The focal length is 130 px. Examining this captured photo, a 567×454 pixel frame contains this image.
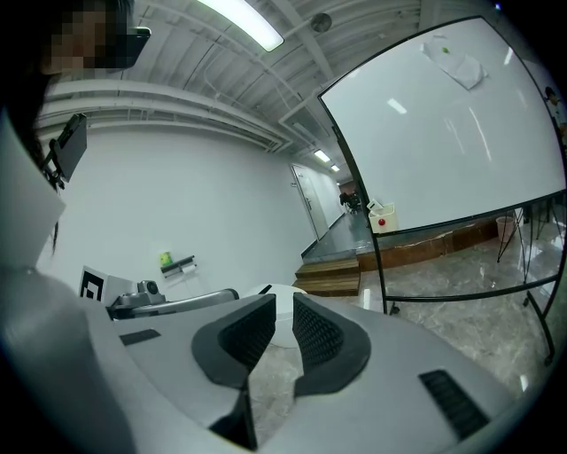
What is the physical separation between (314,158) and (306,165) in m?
0.570

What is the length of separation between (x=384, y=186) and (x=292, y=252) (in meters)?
1.874

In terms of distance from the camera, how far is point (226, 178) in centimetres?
159.9

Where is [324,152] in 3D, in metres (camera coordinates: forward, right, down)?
(3.791, 1.254, -2.306)

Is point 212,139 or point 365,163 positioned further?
point 212,139

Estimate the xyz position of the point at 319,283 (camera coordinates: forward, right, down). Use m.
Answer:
(1.787, 0.494, 0.804)

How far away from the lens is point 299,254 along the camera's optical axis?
7.989ft

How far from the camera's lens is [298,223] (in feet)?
8.786

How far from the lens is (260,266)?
65.22 inches

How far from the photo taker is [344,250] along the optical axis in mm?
2067

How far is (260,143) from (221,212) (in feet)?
5.223

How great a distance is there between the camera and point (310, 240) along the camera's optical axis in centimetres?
290.8

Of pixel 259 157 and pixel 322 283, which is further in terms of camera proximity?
pixel 259 157

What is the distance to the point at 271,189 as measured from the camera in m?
2.306

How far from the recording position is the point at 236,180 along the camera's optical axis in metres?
1.722

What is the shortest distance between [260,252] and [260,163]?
5.133 ft

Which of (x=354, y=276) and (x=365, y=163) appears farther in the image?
(x=354, y=276)

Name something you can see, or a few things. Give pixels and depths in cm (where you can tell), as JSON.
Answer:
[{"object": "small white box", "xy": [383, 218], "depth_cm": 52.7}, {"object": "large whiteboard", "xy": [443, 133]}]
